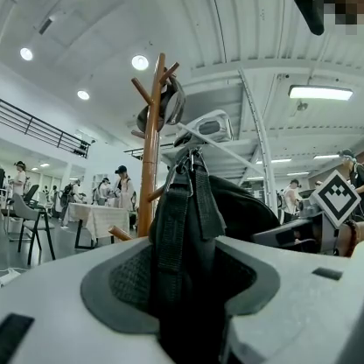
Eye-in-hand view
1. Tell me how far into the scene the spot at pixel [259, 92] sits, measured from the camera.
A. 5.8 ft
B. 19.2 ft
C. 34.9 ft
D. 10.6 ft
A. 5.8 ft
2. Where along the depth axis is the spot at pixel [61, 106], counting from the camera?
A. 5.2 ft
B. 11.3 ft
B. 11.3 ft
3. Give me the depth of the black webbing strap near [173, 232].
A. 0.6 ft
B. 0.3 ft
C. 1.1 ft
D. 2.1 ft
B. 0.3 ft
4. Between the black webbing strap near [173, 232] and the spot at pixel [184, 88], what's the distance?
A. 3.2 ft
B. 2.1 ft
A. 3.2 ft
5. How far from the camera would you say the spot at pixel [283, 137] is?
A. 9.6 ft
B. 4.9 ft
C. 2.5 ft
A. 9.6 ft
